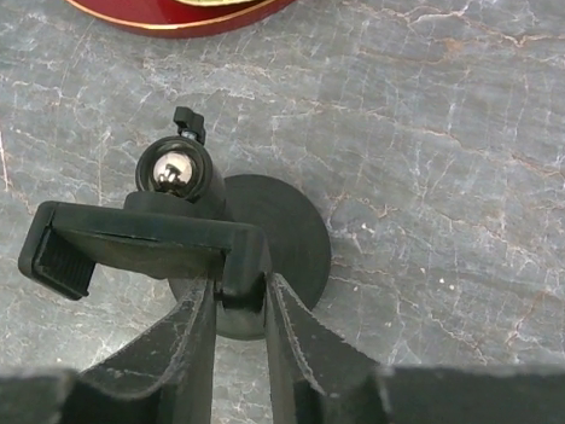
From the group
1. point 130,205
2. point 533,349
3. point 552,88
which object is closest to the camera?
point 130,205

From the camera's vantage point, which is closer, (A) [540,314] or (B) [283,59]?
(A) [540,314]

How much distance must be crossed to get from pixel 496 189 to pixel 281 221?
146 mm

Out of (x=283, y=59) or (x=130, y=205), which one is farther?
(x=283, y=59)

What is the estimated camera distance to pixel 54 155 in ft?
1.17

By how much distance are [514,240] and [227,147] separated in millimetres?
205

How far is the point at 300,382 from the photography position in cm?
7.8

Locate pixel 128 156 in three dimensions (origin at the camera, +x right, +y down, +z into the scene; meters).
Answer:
(-0.117, -0.042, 0.352)

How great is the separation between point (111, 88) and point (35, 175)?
91mm

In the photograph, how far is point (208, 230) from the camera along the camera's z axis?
5.33 inches

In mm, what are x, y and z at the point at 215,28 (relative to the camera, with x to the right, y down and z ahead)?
(-51, -140, 359)

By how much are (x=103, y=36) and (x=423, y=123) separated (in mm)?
264

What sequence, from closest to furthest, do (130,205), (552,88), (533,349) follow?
(130,205) < (533,349) < (552,88)

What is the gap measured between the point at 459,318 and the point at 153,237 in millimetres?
235

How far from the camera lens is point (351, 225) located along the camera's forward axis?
1.072 ft

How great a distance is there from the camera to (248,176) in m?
0.33

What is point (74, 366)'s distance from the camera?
31.4 cm

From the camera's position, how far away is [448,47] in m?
0.36

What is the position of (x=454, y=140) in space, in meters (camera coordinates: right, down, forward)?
(0.119, -0.049, 0.338)

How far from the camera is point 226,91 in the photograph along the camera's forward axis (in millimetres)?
360

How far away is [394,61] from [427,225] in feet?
0.41

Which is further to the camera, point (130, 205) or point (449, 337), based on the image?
point (449, 337)

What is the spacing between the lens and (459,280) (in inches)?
12.32
